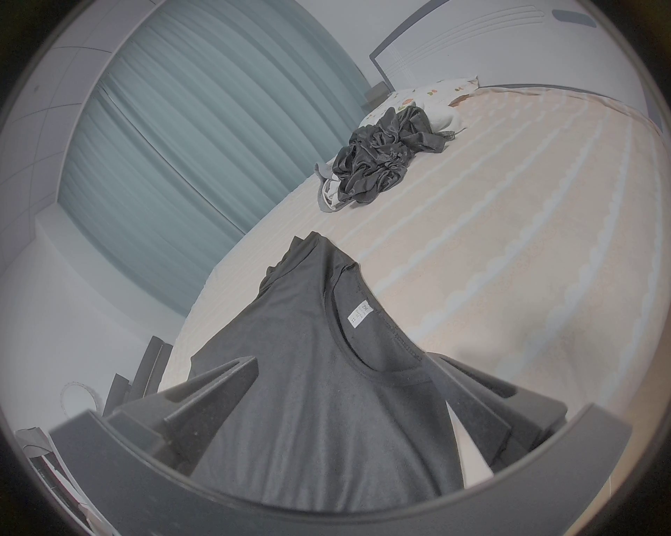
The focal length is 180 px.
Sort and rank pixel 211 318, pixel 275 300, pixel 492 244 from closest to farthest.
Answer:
pixel 492 244
pixel 275 300
pixel 211 318

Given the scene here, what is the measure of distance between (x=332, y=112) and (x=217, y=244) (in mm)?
1602

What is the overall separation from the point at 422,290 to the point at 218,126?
1.77 m

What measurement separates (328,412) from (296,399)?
5.1 cm

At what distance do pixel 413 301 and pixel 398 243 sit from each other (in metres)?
0.10

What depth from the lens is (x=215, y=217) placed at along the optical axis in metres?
1.45

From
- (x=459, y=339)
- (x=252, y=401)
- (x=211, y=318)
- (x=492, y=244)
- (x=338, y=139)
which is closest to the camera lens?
(x=459, y=339)

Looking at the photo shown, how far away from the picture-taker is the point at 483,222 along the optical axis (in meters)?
0.18

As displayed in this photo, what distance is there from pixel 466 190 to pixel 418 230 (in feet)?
0.35

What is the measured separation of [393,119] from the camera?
1.178 ft

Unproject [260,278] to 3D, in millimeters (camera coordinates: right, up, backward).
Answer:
(-215, -29, -496)

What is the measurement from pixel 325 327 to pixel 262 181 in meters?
1.55

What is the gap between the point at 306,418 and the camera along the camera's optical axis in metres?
0.16

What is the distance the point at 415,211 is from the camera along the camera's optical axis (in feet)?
0.89

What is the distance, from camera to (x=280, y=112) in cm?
111.1

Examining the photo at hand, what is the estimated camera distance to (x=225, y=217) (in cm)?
147.7

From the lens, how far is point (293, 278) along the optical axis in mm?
354

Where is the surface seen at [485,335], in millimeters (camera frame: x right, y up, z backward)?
(125, -56, -118)

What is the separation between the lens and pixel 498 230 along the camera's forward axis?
160mm

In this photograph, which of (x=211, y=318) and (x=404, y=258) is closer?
(x=404, y=258)

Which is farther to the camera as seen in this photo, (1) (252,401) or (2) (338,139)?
(2) (338,139)

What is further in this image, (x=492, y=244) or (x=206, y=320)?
(x=206, y=320)

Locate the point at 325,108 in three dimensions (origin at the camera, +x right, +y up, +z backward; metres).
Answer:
(-0.084, 1.297, -1.165)
